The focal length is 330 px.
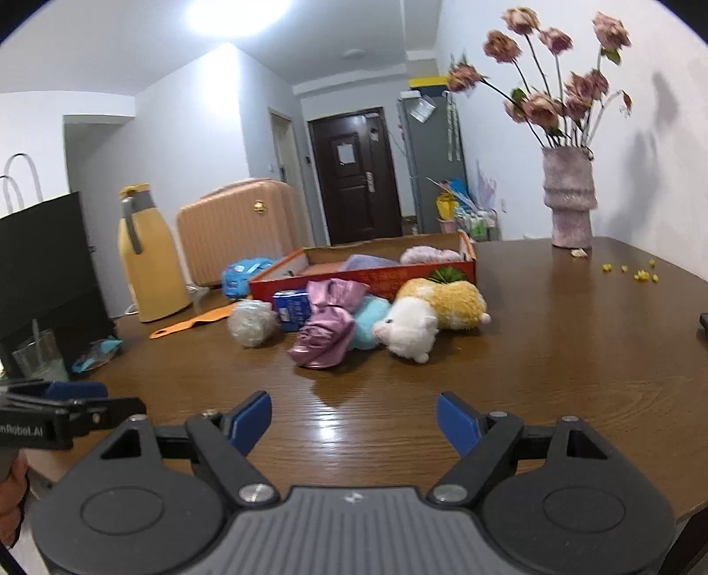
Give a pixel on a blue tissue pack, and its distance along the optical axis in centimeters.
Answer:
(292, 308), 43.9 centimeters

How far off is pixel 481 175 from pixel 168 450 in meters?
2.724

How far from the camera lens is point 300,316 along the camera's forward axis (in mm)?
441

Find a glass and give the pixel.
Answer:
(40, 358)

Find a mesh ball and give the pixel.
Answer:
[251,323]

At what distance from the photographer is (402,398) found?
27.8 cm

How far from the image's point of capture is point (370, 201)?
487.8 centimetres

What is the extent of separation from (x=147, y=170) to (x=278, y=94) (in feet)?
6.344

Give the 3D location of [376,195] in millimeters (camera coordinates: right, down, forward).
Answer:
(322, -1910, 4830)

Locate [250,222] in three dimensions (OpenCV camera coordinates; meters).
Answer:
(-0.252, -0.231, 0.735)

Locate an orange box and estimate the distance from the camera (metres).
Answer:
(376, 277), 0.418 metres

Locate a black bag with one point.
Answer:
(49, 274)

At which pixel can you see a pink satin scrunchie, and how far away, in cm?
[326, 330], 33.7 cm

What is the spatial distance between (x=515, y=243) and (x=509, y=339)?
1.660 ft

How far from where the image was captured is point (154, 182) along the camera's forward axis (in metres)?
2.841

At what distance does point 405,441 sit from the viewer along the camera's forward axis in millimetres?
229

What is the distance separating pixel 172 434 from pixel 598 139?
1.094 m

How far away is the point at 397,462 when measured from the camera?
0.211m

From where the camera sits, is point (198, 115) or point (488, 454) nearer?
point (488, 454)

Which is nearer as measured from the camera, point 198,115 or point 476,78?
point 476,78

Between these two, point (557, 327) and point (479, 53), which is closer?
point (557, 327)

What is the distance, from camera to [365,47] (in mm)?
2996

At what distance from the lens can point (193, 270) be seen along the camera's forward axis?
2.622 ft
